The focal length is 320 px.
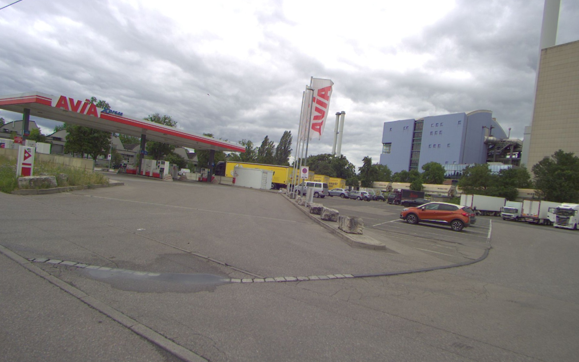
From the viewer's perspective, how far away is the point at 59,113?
93.8 ft

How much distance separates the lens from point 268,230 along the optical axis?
979 centimetres

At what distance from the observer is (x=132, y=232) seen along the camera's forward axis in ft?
23.8

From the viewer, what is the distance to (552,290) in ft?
20.6

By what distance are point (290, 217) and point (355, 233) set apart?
5.25 meters

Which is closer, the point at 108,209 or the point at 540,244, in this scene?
the point at 108,209

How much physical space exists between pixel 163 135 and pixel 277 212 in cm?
2465

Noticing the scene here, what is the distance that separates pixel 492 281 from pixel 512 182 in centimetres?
8585

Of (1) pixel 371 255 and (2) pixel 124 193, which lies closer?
(1) pixel 371 255

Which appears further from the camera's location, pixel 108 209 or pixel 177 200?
pixel 177 200

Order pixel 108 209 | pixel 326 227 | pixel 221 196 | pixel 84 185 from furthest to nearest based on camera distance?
1. pixel 221 196
2. pixel 84 185
3. pixel 326 227
4. pixel 108 209

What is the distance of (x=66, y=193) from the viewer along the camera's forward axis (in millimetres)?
12346

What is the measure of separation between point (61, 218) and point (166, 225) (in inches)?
97.9

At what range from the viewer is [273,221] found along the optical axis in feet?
41.8

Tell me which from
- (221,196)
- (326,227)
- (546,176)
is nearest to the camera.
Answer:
(326,227)

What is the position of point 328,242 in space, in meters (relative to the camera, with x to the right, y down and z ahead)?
(1.09, 1.67, 8.86)

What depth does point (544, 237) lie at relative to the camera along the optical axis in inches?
795

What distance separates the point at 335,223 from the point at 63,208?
9438mm

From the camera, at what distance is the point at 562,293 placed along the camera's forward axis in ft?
20.0

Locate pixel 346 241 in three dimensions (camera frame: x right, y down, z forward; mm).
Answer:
(1747, 1769, 9612)

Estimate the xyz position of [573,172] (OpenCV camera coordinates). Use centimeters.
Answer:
(5878, -168, 6514)

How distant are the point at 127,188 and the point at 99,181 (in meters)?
1.94

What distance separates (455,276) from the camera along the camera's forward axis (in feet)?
20.9
